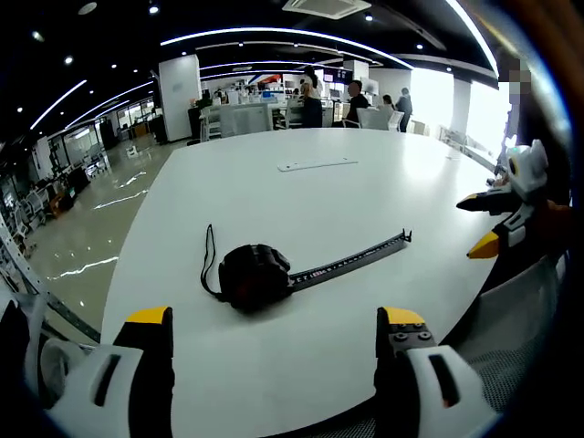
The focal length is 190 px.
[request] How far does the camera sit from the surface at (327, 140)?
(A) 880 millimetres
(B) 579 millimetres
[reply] A
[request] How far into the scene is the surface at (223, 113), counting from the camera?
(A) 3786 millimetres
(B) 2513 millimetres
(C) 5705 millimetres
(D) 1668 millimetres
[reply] D
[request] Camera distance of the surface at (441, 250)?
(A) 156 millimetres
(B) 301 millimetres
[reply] B
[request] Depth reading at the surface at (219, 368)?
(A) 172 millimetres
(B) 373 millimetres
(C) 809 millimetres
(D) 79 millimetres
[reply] A
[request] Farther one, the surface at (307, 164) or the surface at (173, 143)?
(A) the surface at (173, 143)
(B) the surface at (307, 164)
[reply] A
